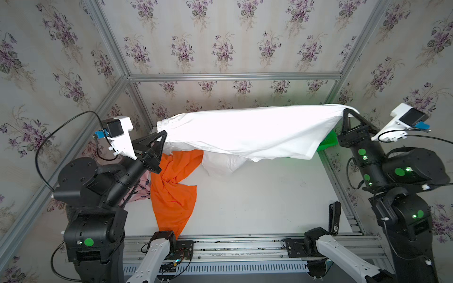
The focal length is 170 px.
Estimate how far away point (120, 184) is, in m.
0.353
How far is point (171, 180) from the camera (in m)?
0.928
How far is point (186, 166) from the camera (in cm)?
98.1
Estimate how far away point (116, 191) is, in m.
0.348
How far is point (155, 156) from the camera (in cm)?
41.5
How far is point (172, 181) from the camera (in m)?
0.932
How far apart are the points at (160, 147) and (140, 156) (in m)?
0.072
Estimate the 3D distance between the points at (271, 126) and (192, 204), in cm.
62.5
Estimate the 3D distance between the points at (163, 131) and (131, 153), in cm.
9.7
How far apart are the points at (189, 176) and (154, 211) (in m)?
0.246
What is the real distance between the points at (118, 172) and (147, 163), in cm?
5.5
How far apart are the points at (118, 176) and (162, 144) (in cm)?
12.3
